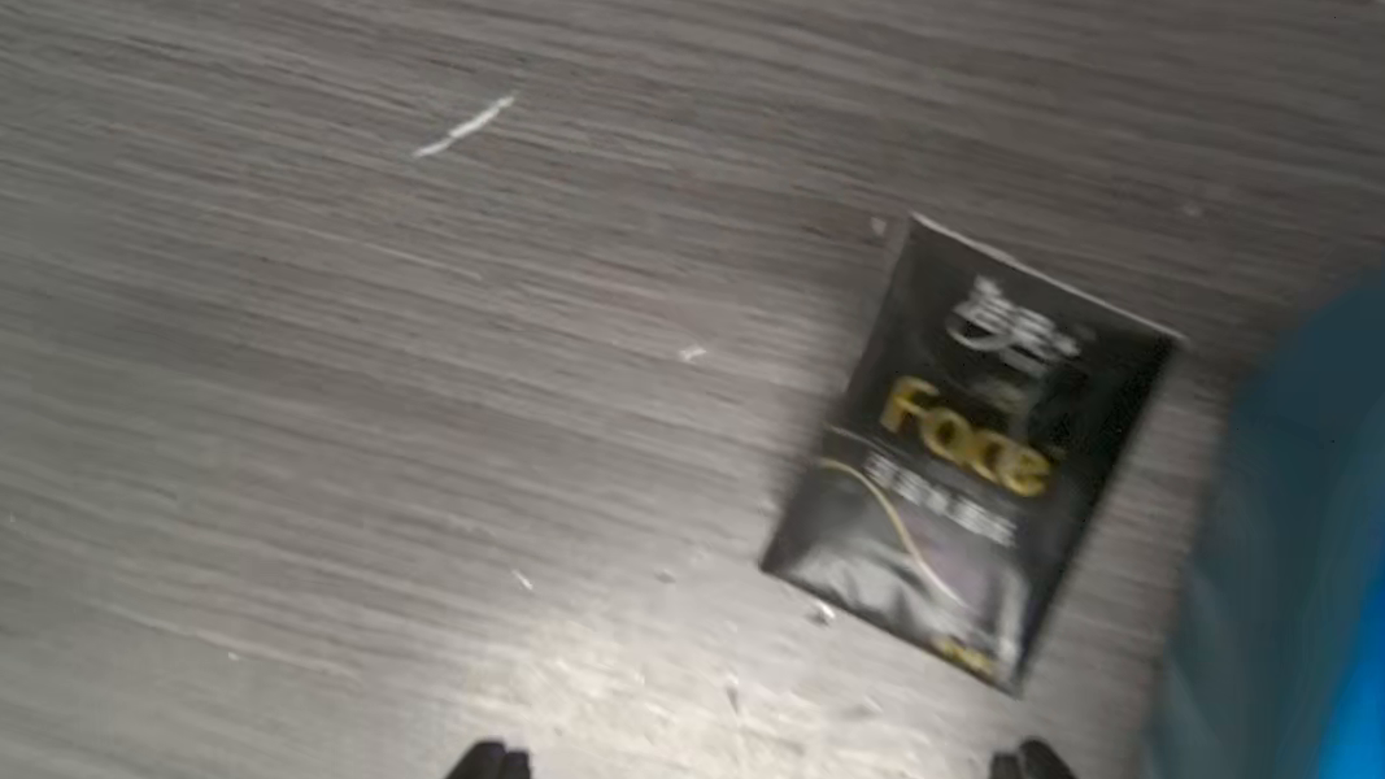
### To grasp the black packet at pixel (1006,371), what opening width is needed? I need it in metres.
about 0.044 m

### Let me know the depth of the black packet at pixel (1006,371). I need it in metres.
about 0.140 m

